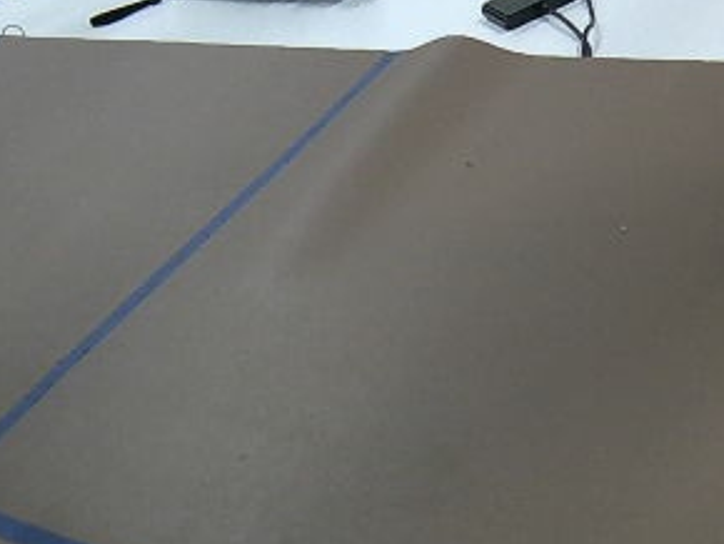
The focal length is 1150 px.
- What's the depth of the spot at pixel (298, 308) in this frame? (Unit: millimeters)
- 558 millimeters
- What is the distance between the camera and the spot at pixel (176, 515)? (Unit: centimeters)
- 46.5 centimeters
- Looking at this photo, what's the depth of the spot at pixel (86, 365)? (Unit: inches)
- 22.5 inches
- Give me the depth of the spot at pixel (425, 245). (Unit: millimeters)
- 568 millimeters
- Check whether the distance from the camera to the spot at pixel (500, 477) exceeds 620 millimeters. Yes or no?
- no
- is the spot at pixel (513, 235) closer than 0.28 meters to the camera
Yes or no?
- no
